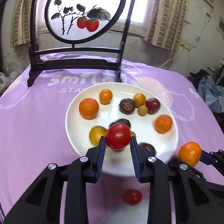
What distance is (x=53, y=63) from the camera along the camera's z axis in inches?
13.16

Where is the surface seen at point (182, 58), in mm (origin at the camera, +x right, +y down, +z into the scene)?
(768, -603, 873)

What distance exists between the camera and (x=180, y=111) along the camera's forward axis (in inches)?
11.84

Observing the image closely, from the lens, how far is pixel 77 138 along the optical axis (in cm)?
19.2

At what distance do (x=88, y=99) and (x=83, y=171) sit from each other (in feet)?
0.58

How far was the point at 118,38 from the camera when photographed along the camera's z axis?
2.589ft

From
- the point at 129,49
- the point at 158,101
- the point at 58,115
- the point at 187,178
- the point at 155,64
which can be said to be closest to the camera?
the point at 187,178

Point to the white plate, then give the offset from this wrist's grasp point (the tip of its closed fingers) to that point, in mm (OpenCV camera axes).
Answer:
(119, 88), offset (15, -107, 178)

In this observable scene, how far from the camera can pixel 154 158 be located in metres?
0.08

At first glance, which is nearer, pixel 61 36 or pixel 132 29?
pixel 61 36

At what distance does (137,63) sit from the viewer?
1.605ft

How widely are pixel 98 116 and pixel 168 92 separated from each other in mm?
282

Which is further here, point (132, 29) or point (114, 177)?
point (132, 29)

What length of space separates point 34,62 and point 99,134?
39.0cm

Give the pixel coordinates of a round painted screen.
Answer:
[77, 19]

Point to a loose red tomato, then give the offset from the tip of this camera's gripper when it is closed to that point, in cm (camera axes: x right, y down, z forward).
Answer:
[132,197], offset (2.5, 9.8, -0.4)

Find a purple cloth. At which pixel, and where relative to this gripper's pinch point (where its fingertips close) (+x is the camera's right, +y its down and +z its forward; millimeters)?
(32, 112), offset (-219, -37, 98)

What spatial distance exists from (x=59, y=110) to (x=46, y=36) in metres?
0.96

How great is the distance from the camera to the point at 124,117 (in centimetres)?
25.9

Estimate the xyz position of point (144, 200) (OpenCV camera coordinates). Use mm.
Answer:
(58, 163, 136)

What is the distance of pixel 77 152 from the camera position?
155 millimetres
